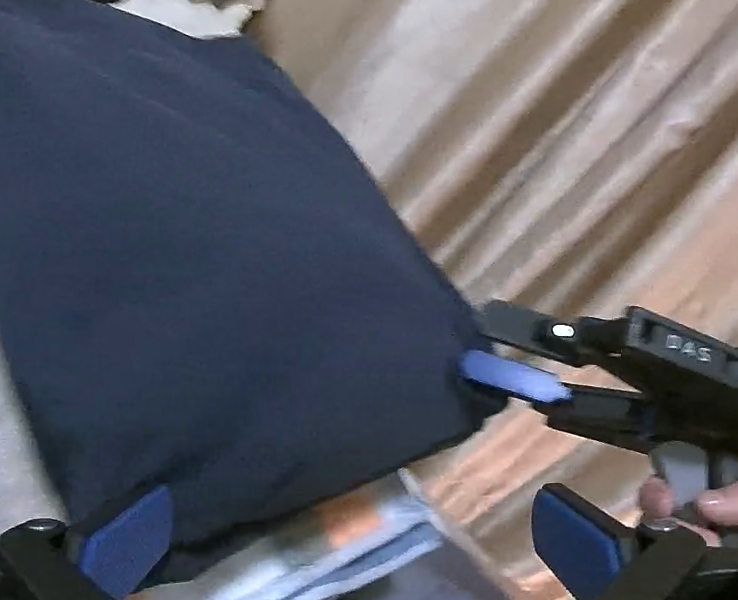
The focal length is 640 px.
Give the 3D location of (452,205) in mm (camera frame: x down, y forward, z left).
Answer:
(-164, 1093, -144)

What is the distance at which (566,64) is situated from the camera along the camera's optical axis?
0.971 meters

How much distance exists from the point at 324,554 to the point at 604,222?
0.832 meters

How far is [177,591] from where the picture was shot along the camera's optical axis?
18.2cm

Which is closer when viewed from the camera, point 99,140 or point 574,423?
point 99,140

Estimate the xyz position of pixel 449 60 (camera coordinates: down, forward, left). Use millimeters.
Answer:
(-437, 1101, -148)

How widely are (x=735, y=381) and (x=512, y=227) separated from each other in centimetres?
81.8

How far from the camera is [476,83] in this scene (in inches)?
42.28

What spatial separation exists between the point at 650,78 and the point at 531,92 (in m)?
0.203

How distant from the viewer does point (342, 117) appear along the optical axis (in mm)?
1225

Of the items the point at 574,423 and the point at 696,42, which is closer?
the point at 574,423

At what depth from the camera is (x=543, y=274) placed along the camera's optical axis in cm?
100.1

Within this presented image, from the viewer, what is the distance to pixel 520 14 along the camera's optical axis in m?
1.027

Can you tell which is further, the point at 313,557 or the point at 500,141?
the point at 500,141

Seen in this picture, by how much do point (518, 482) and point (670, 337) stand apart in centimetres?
87.7

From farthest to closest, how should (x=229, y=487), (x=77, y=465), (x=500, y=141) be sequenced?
(x=500, y=141), (x=229, y=487), (x=77, y=465)

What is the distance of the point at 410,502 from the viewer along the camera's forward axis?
315 mm

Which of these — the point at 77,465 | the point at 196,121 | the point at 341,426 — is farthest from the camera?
the point at 196,121

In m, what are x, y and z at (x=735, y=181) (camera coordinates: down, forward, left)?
(-0.185, 0.843, -0.556)

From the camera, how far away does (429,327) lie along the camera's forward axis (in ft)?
0.894

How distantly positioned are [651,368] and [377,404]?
0.350 feet

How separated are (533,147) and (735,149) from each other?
34.2cm

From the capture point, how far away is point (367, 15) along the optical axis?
118.0 cm
